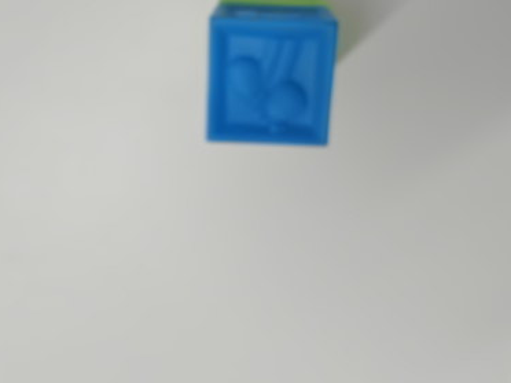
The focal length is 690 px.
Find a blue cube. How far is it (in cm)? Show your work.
Position in the image: (272, 39)
Edges: (210, 64), (333, 70)
Apparent span = √((333 − 210)² + (70 − 64)²) = 123 px
True span ≈ 5.2 cm
Depth = focal length × true span ÷ apparent span = 690 × 5.2 ÷ 123 = 29.2 cm
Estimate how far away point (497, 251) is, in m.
0.430
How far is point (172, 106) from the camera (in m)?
0.404
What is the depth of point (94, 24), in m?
0.391
